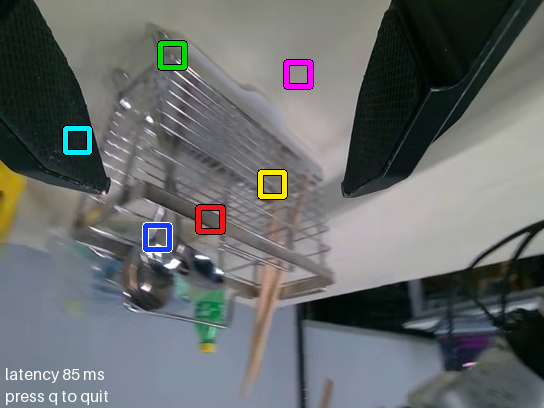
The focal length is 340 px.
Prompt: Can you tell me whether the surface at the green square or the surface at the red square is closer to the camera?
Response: The surface at the red square

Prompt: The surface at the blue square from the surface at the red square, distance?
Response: Approximately 6.9 centimetres

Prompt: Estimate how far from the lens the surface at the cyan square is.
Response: Approximately 8.5 centimetres

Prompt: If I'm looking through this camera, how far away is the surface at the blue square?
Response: Approximately 24.8 centimetres

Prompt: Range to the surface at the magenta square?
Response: Approximately 28.0 centimetres

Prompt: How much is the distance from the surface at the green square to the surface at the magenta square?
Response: Approximately 10.2 centimetres

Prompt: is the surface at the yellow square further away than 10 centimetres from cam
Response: Yes

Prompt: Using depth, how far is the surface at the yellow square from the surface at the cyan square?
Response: Approximately 21.0 centimetres

